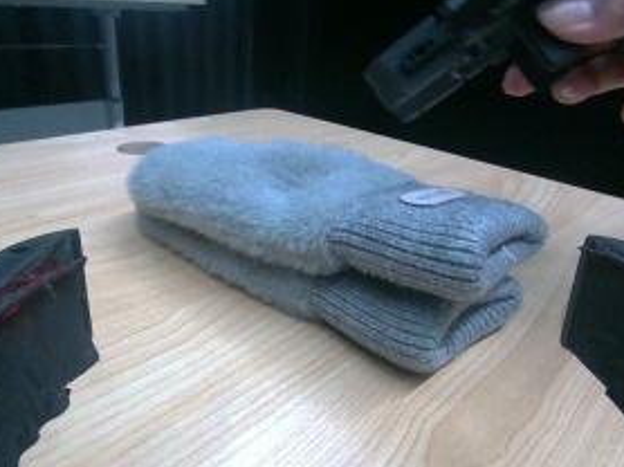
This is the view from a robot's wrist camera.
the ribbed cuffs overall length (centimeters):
8.2
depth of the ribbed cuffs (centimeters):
17.3
